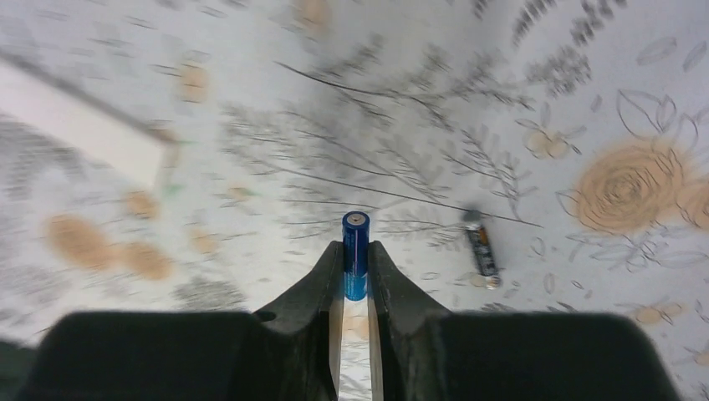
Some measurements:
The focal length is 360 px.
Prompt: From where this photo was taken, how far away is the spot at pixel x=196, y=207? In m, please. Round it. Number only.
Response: 0.19

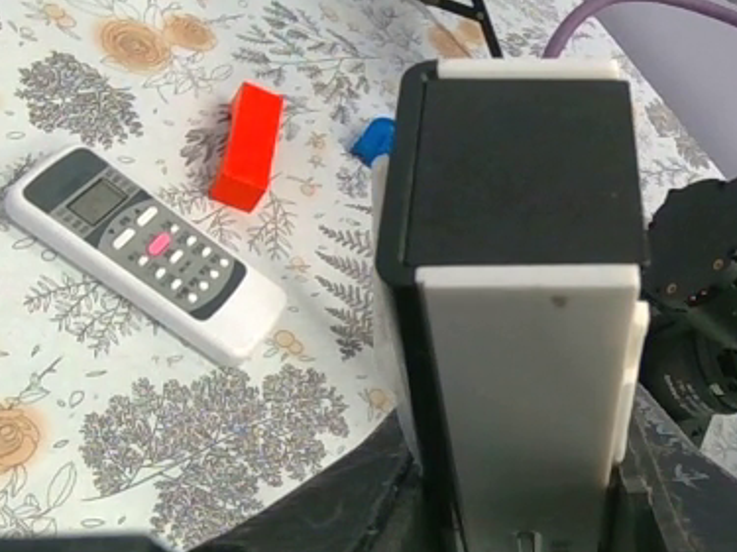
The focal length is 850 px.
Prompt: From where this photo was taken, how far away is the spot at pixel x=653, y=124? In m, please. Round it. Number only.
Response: 0.81

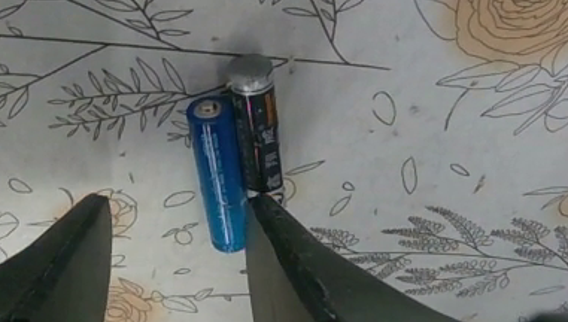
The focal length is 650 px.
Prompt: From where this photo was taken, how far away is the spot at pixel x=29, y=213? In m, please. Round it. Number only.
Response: 0.16

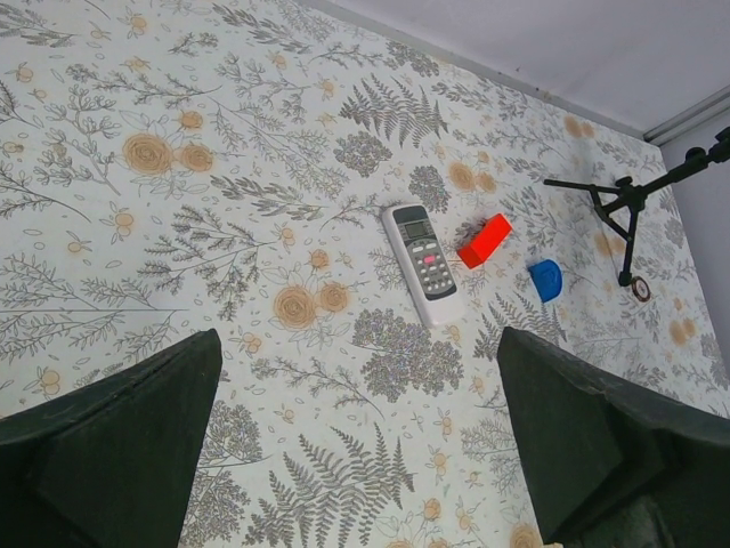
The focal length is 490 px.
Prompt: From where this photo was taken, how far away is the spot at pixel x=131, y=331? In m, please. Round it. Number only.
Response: 0.37

